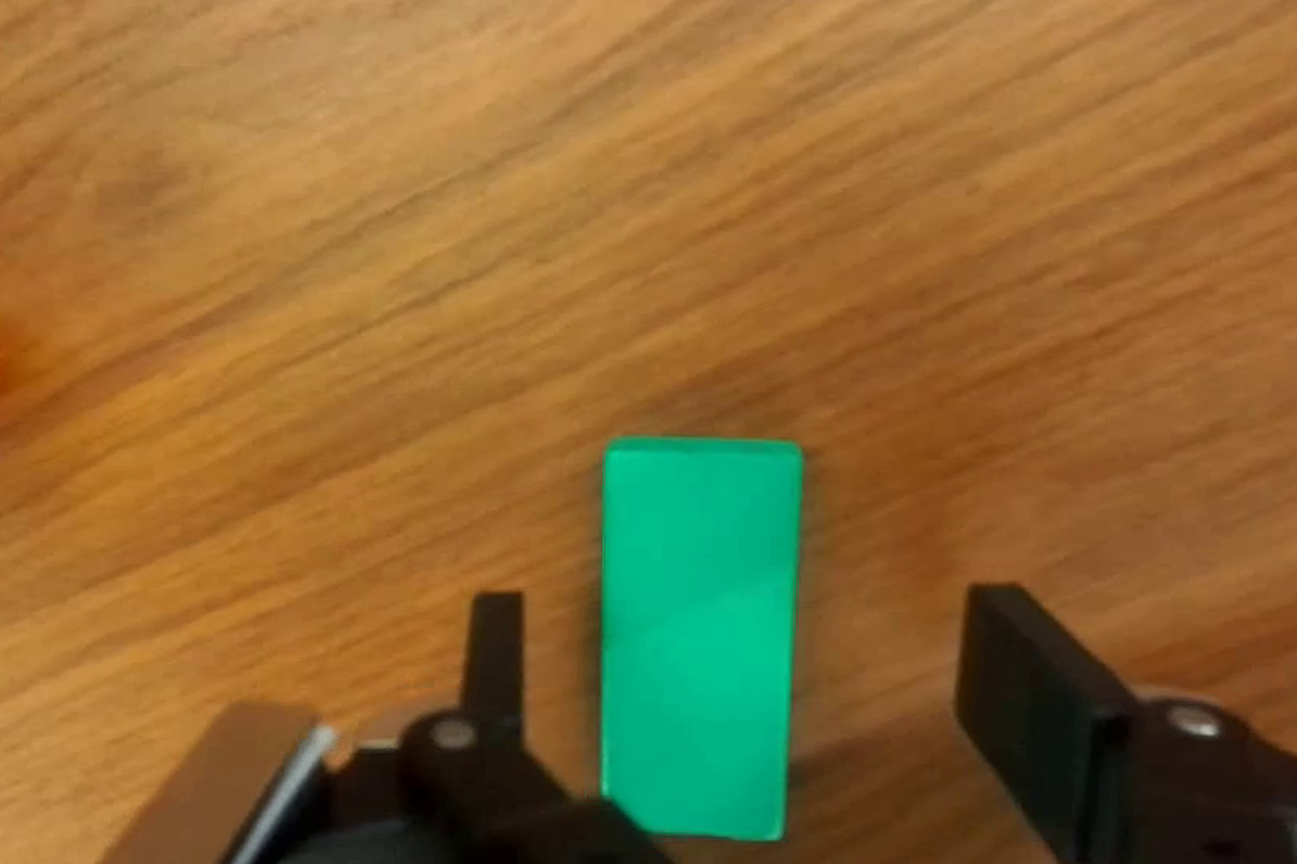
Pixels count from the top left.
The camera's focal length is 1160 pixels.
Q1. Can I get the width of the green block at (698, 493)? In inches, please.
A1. 1.1 in.

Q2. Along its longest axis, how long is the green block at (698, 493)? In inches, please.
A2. 2.3 in.

